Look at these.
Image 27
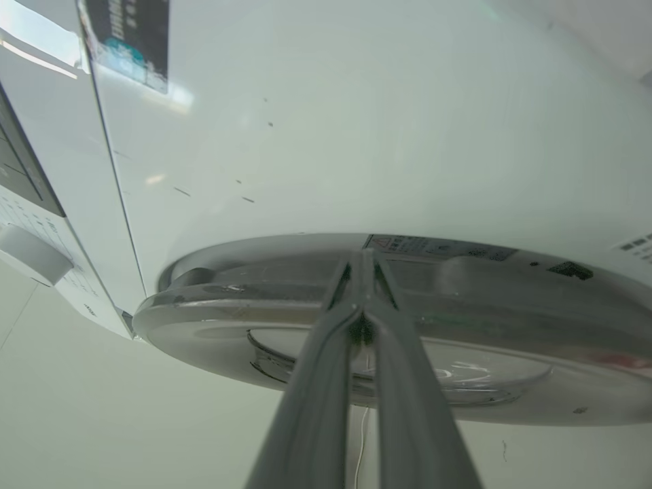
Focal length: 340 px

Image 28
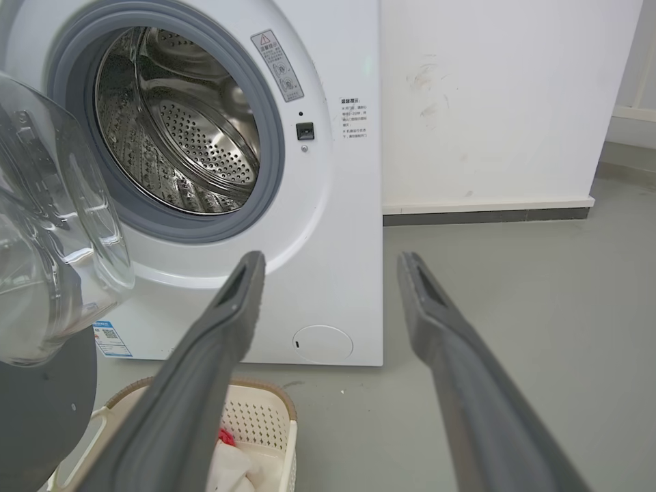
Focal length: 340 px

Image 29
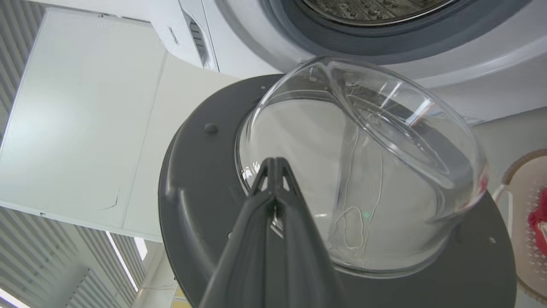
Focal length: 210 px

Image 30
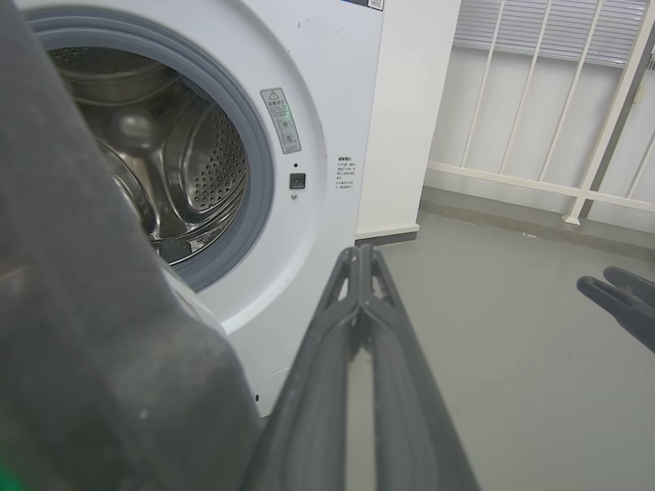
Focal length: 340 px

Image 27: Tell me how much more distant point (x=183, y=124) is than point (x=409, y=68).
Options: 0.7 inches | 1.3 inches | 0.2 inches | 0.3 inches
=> 1.3 inches
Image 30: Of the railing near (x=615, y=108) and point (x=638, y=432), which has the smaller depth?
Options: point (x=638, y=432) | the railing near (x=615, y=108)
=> point (x=638, y=432)
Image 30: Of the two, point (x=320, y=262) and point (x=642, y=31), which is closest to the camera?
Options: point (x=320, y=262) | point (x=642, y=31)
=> point (x=320, y=262)
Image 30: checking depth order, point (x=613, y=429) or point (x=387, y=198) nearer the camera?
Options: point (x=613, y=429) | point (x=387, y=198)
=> point (x=613, y=429)
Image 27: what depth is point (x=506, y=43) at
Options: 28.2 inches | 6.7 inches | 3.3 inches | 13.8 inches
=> 3.3 inches
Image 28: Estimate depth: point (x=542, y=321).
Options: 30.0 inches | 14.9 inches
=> 30.0 inches
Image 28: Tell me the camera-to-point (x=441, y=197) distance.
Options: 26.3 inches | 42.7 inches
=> 42.7 inches
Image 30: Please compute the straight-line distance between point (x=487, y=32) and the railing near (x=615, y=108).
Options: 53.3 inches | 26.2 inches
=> 26.2 inches
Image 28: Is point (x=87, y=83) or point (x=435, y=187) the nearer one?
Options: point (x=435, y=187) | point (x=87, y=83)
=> point (x=87, y=83)
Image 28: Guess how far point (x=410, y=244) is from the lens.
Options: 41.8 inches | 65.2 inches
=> 41.8 inches
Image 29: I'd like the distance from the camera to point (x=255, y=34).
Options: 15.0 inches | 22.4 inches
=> 15.0 inches
